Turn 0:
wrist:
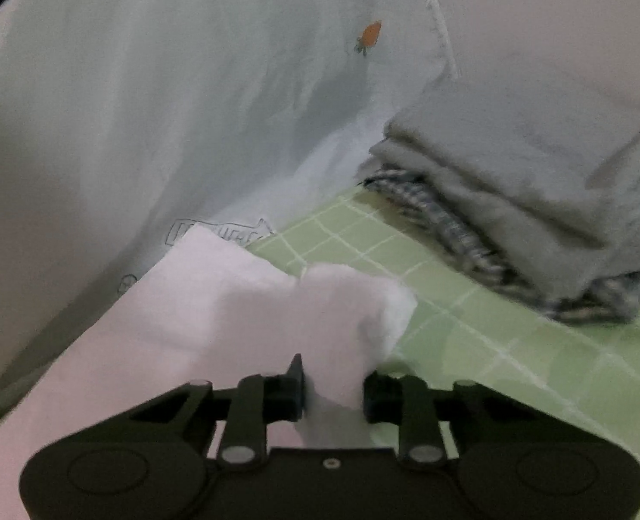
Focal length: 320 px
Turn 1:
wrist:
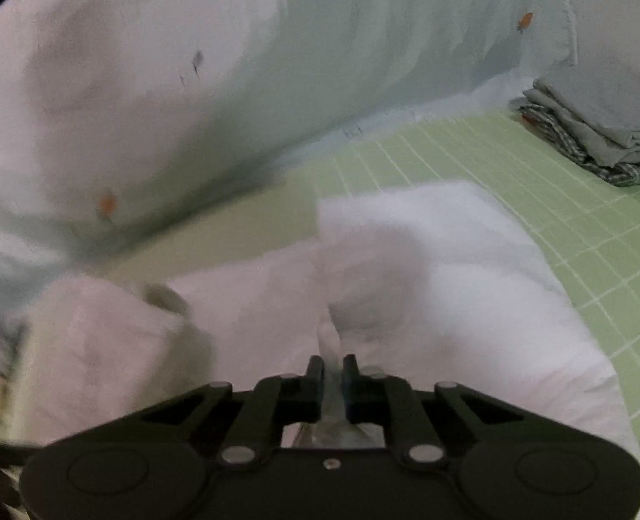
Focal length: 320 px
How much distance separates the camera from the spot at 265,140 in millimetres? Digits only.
485
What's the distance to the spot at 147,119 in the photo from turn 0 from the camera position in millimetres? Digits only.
255
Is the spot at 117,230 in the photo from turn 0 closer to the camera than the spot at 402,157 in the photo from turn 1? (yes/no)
Yes.
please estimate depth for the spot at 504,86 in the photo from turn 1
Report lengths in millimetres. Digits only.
455
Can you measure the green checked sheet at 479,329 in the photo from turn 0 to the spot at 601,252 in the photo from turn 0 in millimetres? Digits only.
83
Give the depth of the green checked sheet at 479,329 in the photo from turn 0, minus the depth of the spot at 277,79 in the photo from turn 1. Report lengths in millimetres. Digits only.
-257
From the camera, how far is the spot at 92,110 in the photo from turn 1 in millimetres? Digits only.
388
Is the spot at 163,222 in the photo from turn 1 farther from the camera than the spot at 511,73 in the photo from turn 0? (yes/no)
Yes.
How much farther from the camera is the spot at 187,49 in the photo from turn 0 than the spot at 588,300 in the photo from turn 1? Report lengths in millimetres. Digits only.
53
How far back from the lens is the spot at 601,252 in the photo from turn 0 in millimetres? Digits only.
105
